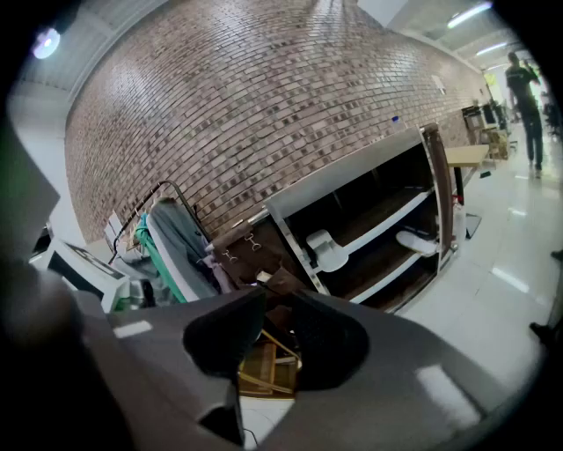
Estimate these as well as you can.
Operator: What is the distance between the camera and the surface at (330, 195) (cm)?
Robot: It's roughly 83.7 cm from the lens.
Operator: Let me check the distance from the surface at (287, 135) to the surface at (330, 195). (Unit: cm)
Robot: roughly 51.4 cm
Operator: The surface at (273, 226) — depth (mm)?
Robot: Depth: 453 mm.
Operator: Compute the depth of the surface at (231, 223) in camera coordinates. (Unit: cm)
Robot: I'd say 94.7 cm.
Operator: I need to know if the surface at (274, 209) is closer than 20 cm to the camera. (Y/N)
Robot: N
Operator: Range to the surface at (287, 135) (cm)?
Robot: That's 81.7 cm.
